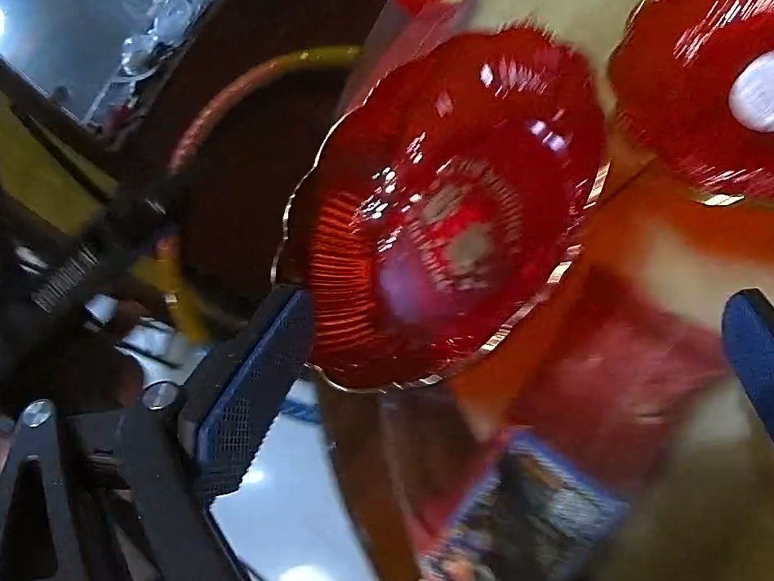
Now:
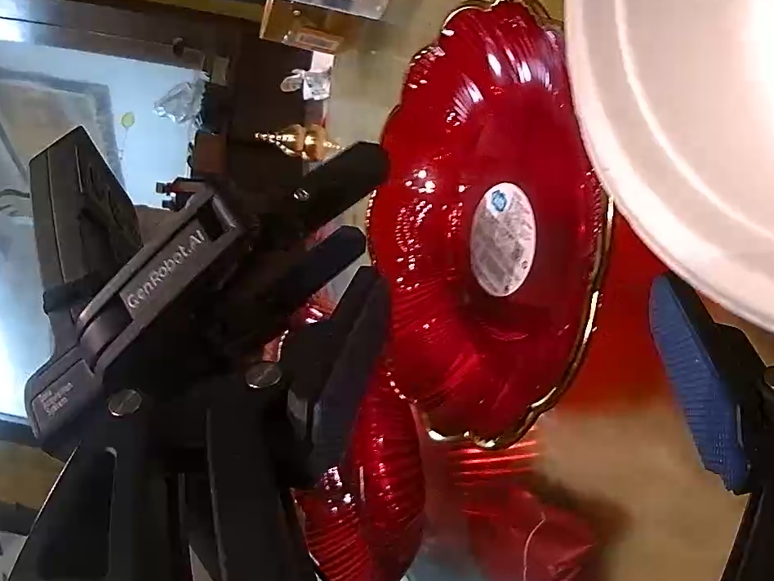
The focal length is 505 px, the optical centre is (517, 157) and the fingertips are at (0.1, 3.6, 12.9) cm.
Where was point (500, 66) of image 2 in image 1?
out of view
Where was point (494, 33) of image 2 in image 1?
out of view
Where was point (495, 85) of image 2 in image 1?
out of view
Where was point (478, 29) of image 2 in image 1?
out of view
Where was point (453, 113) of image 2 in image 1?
out of view
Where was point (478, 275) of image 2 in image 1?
[744, 99]
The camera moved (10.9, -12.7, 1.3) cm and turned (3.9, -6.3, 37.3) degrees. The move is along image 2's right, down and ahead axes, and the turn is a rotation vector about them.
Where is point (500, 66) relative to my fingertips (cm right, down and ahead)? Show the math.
Same point in image 1: out of view, so can't triangulate
Depth by eye ~ 18.0 cm
Right of the camera = (x - centre x) * depth / focal length = (500 - 517) * 18.0 / 505 = -0.6 cm
Down from the camera = (y - centre y) * depth / focal length = (66 - 157) * 18.0 / 505 = -3.2 cm
From the fingertips = (right, down, depth) - fingertips = (-0.6, -3.2, 18.0) - (0.1, 3.6, 12.9) = (-0.7, -6.8, 5.1) cm
Between the fingers? no
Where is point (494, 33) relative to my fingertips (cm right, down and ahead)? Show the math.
Same point in image 1: out of view, so can't triangulate
Depth by eye ~ 17.5 cm
Right of the camera = (x - centre x) * depth / focal length = (494 - 517) * 17.5 / 505 = -0.8 cm
Down from the camera = (y - centre y) * depth / focal length = (33 - 157) * 17.5 / 505 = -4.3 cm
From the fingertips = (right, down, depth) - fingertips = (-0.8, -4.3, 17.5) - (0.1, 3.6, 12.9) = (-0.9, -7.9, 4.6) cm
Between the fingers? no
